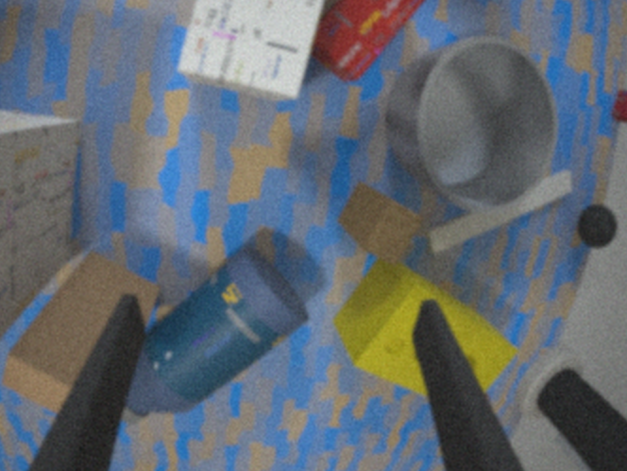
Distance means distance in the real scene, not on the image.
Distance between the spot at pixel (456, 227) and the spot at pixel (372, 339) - 11 centimeters
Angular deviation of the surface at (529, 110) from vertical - 3°
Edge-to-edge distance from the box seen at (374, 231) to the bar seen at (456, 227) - 4 centimeters
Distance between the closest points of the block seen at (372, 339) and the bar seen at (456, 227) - 2 centimeters
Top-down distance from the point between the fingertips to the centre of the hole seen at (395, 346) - 12 centimeters
